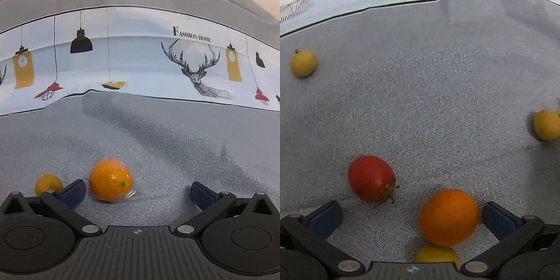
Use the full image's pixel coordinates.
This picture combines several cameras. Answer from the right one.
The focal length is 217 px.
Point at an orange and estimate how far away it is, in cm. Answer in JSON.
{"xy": [448, 217], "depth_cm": 11.7}
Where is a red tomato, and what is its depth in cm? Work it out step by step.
Position in the image: (370, 179)
Opposite edges: (365, 155), (377, 203)
Size in pixels = sqrt((377 - 365)^2 + (203 - 155)^2) = 49 px
Actual size: about 3.2 cm
Depth = focal length * actual size / size in pixels = 217 * 3.2 / 49 = 14.2 cm
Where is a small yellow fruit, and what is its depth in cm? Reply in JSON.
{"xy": [302, 62], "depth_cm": 16.2}
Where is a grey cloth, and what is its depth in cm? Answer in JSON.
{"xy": [435, 87], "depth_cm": 17.0}
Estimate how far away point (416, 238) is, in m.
0.139
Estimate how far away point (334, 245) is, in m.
0.136
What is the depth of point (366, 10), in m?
0.200
